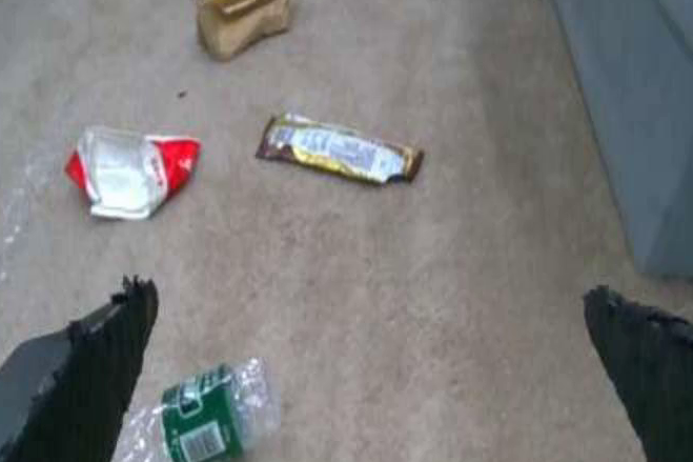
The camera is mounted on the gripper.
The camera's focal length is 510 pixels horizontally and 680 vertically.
The snack wrapper at pixel 339,147 has a width of 6 cm.
A string stretched from the red-and-white wrapper at pixel 130,168 to the brown paper bag would measure 31 cm.
Measured end to end, the red-and-white wrapper at pixel 130,168 is approximately 15 cm.
The longest side of the snack wrapper at pixel 339,147 is approximately 21 cm.
Checking the snack wrapper at pixel 339,147 against the plastic bottle, the one with less depth is the plastic bottle.
